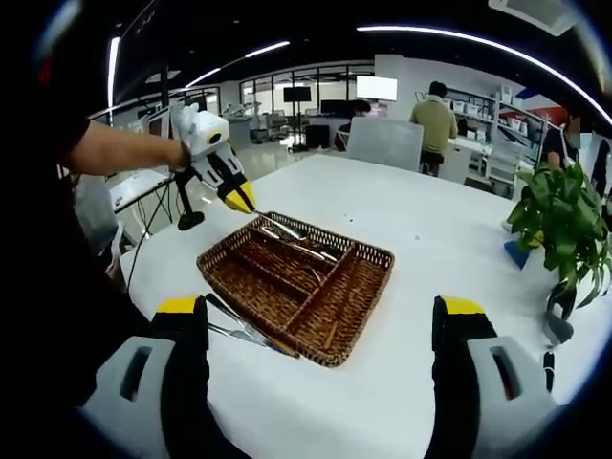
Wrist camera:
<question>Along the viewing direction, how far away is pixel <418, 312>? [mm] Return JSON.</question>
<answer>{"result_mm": 316}</answer>
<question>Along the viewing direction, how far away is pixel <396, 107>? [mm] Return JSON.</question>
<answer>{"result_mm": 4897}</answer>
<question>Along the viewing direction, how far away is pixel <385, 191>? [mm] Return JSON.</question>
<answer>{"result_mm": 770}</answer>
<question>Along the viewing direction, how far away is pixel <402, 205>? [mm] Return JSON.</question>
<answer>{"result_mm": 675}</answer>
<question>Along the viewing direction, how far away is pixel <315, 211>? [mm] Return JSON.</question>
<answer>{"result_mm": 643}</answer>
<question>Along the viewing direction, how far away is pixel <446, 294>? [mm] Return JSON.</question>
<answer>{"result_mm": 340}</answer>
